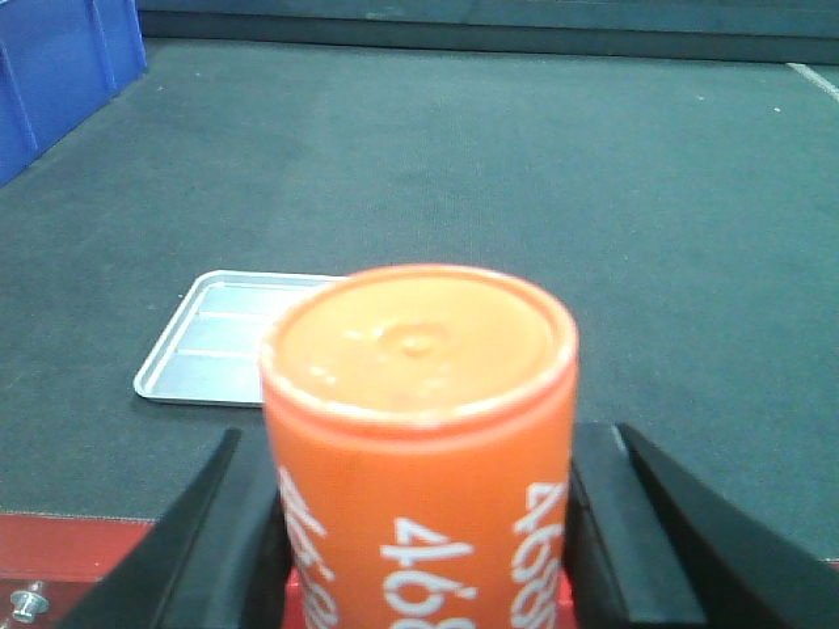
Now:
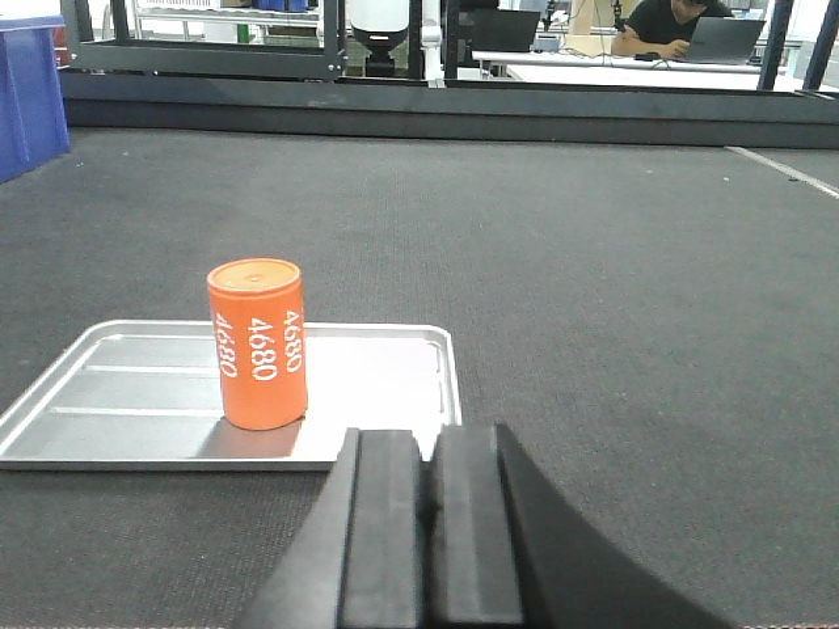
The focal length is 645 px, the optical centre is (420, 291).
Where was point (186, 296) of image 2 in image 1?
[271, 244]
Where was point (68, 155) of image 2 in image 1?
[147, 76]
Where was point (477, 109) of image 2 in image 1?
[534, 21]
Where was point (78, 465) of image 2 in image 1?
[208, 402]
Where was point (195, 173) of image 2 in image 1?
[264, 99]
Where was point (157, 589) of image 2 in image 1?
hidden
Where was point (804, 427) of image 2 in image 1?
[775, 391]
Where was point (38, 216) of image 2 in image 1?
[134, 152]
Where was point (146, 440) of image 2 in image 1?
[254, 383]
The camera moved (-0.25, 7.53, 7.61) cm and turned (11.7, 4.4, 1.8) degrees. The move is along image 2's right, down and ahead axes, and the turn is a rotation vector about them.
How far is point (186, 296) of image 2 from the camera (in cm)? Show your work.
In image 1: (271, 244)
Lens distortion: small
Corrected for the turn = (271, 244) rotated by (-11.7, -4.4, -1.8) degrees = (217, 382)
Disparity in y = 382 - 296 = 86 px
Pixels from centre = 382 - 291 = 91 px
Depth = (focal length · move down - pixels from centre · move ahead) / disparity = (645 · 7.53 - 91 · 7.61) / 86 = (4856.85 - 692.51) / 86 = 4164.34 / 86 = 48.4 cm
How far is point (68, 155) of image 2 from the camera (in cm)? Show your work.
In image 1: (147, 76)
Lens distortion: small
Corrected for the turn = (147, 76) rotated by (-11.7, -4.4, -1.8) degrees = (96, 219)
Disparity in y = 219 - 155 = 64 px
Pixels from centre = 219 - 291 = -72 px
Depth = (focal length · move down - pixels from centre · move ahead) / disparity = (645 · 7.53 - (-72) · 7.61) / 64 = (4856.85 - (-547.92)) / 64 = 5404.77 / 64 = 84.4 cm
